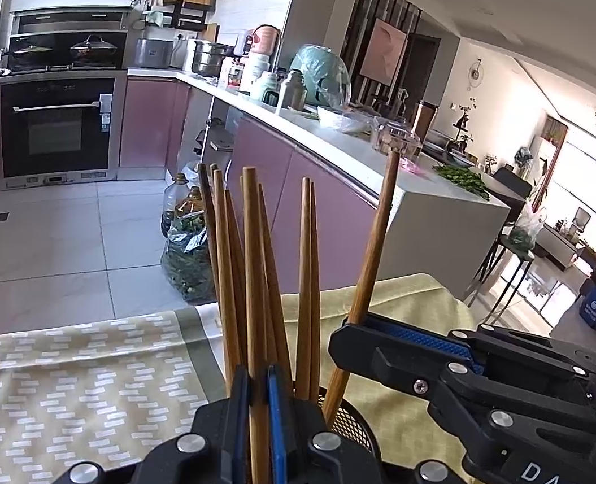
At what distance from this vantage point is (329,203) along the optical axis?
88.0cm

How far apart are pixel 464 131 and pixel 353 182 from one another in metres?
4.47

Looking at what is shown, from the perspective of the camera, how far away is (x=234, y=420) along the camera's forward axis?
3.26 inches

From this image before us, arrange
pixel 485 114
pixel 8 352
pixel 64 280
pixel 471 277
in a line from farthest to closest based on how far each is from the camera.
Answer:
pixel 485 114, pixel 64 280, pixel 471 277, pixel 8 352

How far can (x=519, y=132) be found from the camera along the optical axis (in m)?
5.21

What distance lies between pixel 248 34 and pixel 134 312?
5.042 feet

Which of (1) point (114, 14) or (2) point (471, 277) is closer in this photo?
(2) point (471, 277)

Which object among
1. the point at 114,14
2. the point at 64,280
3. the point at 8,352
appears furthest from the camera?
the point at 114,14

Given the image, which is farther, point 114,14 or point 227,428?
point 114,14

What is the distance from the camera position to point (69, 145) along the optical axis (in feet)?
6.08

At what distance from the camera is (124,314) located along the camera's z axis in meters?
1.22

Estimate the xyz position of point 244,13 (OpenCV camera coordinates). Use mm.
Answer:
(-291, -1499, 1892)

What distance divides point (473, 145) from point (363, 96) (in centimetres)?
226.7

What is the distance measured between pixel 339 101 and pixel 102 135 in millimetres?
1503

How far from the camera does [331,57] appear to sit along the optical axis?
152.3 cm

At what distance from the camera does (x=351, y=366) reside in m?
0.12

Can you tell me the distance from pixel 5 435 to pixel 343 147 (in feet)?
2.86

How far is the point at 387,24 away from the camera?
124.35 inches

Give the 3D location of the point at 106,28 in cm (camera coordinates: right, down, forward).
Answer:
(-130.0, -162.0, 189.6)

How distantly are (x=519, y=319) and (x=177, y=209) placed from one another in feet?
10.76

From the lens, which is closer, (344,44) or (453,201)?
(453,201)

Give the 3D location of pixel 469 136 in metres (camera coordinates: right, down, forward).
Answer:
(2.561, -1.616, 4.560)

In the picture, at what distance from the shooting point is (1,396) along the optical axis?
179 millimetres
